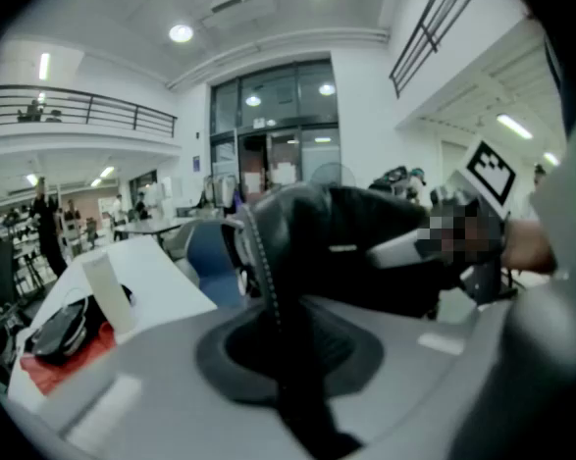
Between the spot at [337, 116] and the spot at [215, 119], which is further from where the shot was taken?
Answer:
the spot at [215, 119]
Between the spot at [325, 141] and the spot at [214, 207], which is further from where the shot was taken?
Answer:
the spot at [214, 207]
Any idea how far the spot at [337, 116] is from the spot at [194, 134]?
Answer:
roughly 3.93 m
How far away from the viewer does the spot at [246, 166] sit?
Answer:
roughly 3.74 m
